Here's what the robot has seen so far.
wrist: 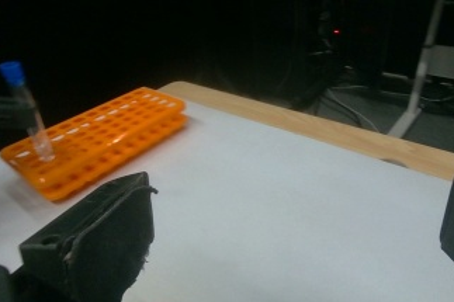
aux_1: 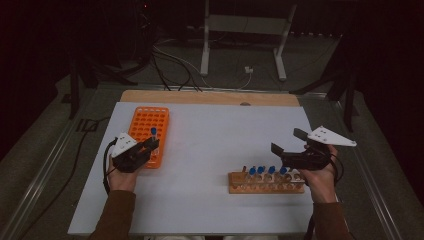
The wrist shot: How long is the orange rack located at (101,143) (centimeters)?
23.4 cm
